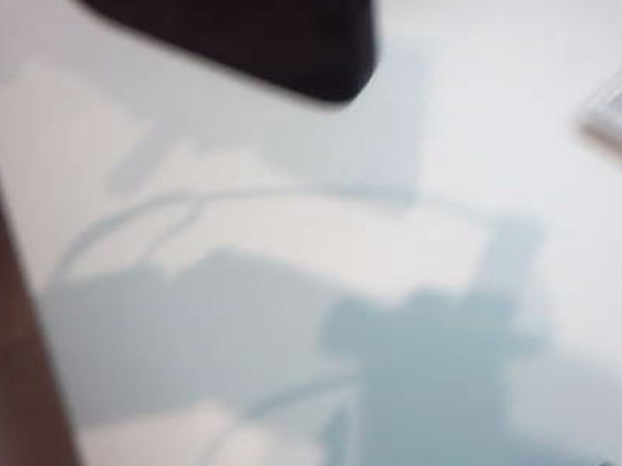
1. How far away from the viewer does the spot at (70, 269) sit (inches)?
14.9 inches
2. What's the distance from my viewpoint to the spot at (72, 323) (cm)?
35.9 centimetres
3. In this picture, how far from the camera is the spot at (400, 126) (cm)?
38.3 centimetres
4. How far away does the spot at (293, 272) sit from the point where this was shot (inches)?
13.5 inches
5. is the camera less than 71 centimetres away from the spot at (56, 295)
Yes
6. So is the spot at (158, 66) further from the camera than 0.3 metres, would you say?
Yes
